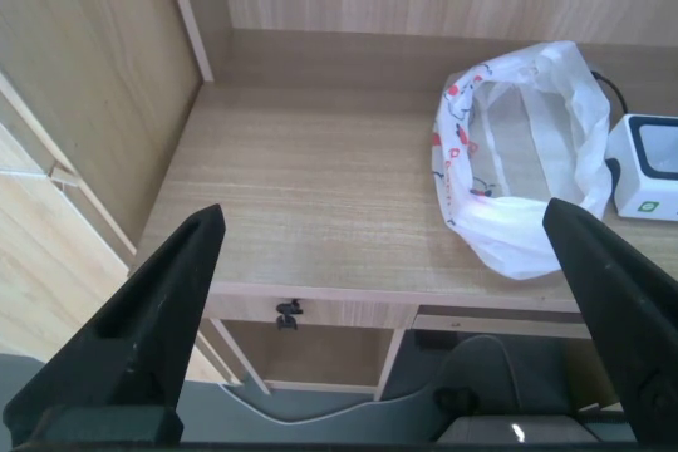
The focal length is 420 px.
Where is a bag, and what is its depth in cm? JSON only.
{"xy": [521, 127], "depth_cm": 57.4}
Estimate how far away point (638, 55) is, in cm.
68.8
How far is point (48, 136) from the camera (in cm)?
35.2
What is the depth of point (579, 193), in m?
0.484
